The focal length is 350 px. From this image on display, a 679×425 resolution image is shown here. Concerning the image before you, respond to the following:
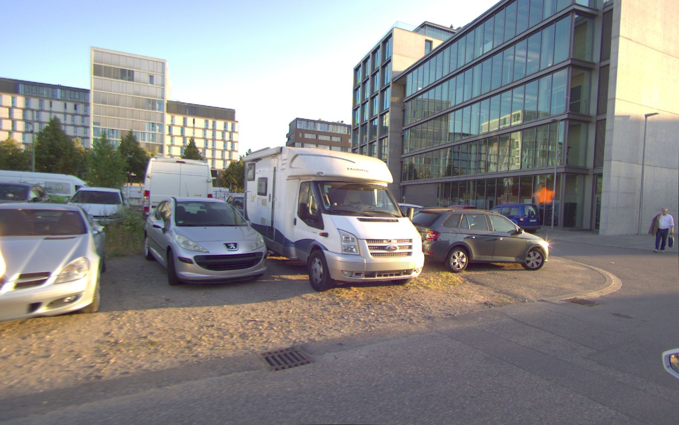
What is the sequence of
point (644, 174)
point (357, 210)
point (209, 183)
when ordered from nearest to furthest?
point (357, 210), point (209, 183), point (644, 174)

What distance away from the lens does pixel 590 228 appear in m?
22.7

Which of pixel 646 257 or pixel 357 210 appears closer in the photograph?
pixel 357 210

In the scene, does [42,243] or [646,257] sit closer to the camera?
[42,243]

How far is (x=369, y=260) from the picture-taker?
219 inches

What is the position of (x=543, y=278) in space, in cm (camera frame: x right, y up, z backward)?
(454, -137, -785)

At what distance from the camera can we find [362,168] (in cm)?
685

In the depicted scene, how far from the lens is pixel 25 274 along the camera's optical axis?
3.89 metres

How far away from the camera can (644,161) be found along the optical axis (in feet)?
72.8

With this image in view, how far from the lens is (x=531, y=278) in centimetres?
781

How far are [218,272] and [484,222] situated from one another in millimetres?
6353

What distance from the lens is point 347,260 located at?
5538mm

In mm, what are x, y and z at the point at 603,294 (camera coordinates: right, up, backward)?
(5019, -1452, -6678)

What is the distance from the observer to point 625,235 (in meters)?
19.0

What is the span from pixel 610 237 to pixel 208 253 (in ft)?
67.4

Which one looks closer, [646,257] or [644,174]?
[646,257]

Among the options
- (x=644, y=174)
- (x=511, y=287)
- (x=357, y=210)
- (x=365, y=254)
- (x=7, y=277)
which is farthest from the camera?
(x=644, y=174)

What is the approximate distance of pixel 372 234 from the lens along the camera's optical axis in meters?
5.72

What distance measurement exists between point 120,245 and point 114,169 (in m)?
31.2

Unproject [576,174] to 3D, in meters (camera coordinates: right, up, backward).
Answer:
(16.68, 2.75, -24.77)

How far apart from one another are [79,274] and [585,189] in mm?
28511

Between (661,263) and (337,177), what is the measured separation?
10999 mm

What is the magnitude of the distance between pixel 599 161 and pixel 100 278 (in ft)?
81.1
